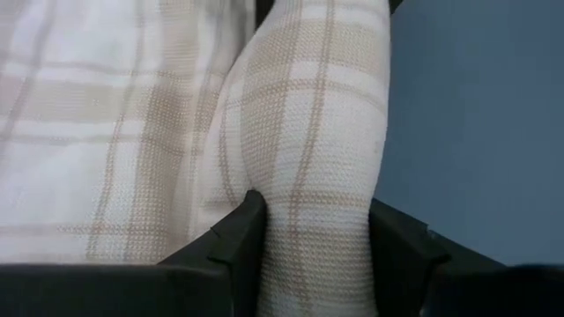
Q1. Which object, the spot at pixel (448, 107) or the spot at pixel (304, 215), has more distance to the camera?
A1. the spot at pixel (448, 107)

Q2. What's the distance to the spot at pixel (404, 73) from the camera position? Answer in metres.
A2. 0.198 metres

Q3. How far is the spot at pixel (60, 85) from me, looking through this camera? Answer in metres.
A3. 0.133 metres

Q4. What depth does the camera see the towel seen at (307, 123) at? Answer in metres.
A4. 0.090 metres

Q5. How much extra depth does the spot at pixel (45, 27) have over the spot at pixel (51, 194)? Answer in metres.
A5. 0.026 metres

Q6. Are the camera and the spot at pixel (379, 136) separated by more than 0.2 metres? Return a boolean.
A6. false

